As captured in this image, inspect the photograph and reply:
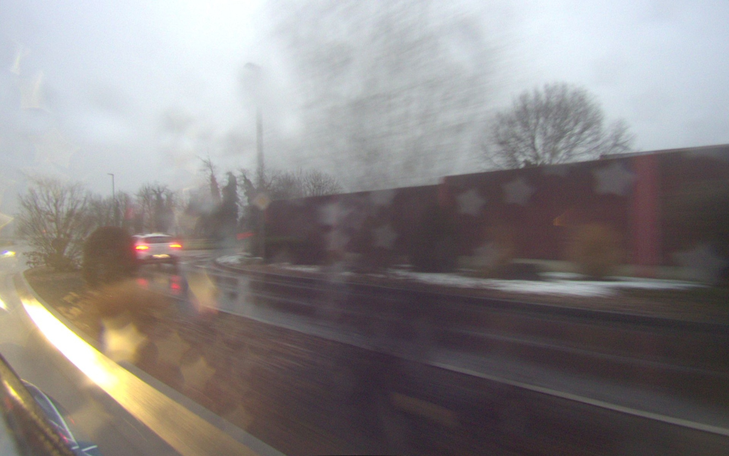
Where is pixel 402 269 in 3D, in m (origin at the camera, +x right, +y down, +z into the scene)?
(1.45, 1.39, 12.53)

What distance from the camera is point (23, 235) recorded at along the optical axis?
43.1 ft

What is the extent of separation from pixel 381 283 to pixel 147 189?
39507 mm

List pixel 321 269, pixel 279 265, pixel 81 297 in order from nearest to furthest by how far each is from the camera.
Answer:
pixel 81 297, pixel 321 269, pixel 279 265

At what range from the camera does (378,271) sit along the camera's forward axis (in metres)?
11.5

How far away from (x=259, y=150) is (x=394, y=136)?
1.12 m

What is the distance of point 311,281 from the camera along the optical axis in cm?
1124

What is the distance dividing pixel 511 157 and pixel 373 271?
365 inches

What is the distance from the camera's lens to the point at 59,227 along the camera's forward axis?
13688mm

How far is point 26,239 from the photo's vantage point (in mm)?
12955

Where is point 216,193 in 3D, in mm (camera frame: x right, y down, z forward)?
(-27306, -6069, 72566)

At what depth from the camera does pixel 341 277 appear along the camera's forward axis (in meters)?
11.1

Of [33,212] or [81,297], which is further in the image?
[33,212]

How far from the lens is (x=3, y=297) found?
9.41 metres

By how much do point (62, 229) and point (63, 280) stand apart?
2.38m

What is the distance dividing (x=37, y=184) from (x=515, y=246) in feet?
57.0

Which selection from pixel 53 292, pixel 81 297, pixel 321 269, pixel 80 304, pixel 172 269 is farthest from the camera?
pixel 172 269

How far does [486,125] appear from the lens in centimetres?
248

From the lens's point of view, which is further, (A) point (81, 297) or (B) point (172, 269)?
(B) point (172, 269)

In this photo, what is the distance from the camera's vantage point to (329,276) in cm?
1151

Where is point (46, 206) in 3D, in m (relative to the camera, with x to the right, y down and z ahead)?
(-11.60, -0.75, 14.04)

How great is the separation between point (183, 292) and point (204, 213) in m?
61.7

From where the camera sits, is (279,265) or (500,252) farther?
(279,265)
